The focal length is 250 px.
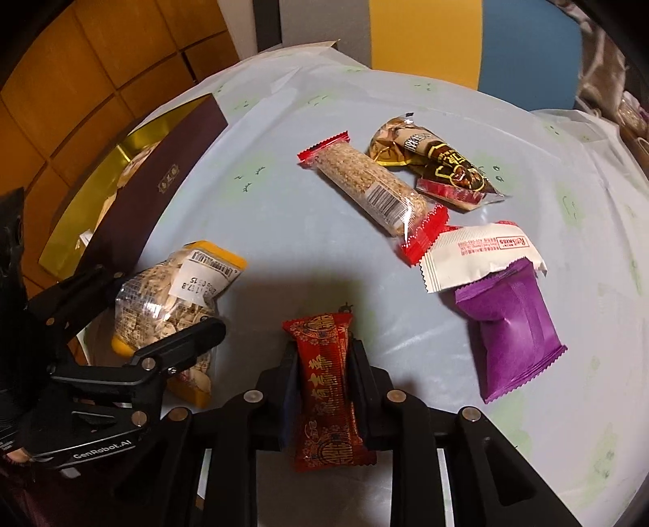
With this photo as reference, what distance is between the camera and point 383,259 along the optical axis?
0.145 meters

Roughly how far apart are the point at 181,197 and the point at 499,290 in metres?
0.268

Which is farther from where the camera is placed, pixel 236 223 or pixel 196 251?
pixel 236 223

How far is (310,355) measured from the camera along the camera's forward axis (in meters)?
0.108

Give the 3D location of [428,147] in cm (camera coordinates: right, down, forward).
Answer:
(7.3, -9.3, 14.3)

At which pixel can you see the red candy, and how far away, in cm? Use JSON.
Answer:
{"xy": [327, 389], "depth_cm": 10.1}

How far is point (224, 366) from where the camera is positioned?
0.130 metres

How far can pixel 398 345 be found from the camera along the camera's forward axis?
4.80 inches

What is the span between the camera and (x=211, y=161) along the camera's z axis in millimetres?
228

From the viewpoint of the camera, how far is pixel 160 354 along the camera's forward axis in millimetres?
95

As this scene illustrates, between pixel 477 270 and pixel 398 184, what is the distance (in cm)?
6.8

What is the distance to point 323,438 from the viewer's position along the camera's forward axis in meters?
0.094

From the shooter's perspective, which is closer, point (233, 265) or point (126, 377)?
point (126, 377)

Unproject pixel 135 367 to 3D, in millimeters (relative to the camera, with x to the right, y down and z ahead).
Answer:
(-82, 37, 82)

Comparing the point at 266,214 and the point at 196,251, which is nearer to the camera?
the point at 196,251

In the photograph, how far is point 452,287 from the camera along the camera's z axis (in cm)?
12.9

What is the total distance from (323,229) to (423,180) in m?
0.074

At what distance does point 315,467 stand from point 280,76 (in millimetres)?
503
